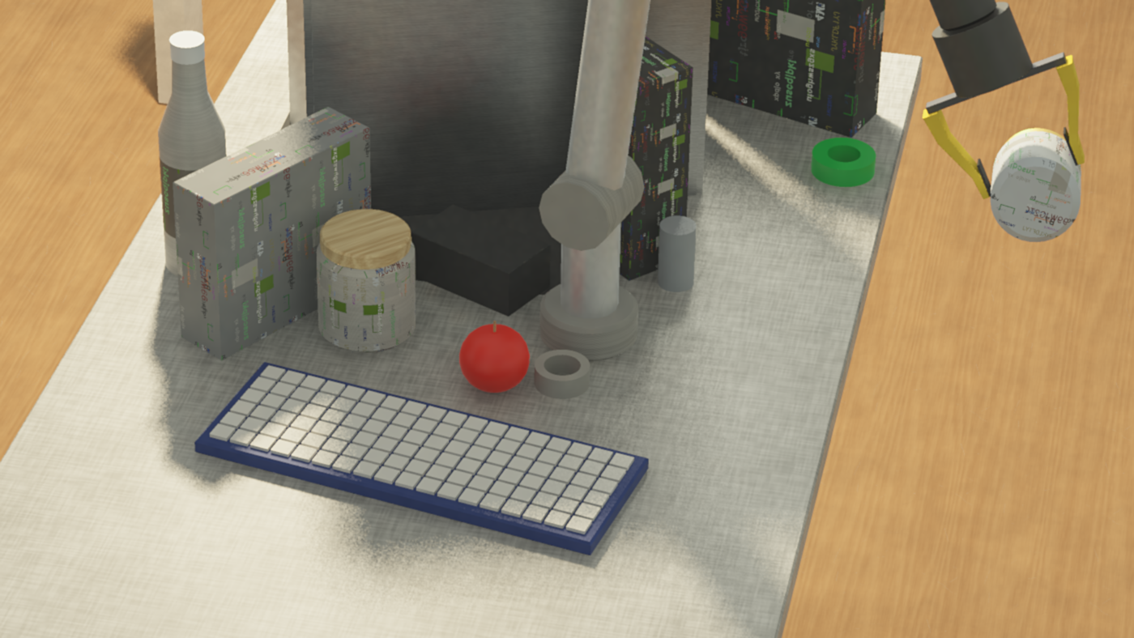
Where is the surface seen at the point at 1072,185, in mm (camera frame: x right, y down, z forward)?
(397, -105, 2661)

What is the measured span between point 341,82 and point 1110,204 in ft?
5.64

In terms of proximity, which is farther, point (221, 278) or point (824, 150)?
point (824, 150)

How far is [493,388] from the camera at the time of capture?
2.90 metres

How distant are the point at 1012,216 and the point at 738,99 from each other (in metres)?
0.71

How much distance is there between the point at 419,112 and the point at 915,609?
1003 mm

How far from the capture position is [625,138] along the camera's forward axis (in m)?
2.87

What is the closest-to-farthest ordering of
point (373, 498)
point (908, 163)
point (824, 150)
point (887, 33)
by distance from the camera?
point (373, 498) < point (824, 150) < point (908, 163) < point (887, 33)

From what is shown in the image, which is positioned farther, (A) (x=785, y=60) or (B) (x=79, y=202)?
(B) (x=79, y=202)

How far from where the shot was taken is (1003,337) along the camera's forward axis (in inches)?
167.20

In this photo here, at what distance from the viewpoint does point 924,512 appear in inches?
155.01

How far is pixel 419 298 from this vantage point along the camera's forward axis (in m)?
3.05

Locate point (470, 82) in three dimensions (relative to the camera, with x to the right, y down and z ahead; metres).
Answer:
(-0.089, -0.217, 3.095)

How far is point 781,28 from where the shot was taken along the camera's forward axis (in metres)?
3.28

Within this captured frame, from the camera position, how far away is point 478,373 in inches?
114.01

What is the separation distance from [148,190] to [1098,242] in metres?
1.26

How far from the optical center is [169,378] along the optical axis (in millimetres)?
2935
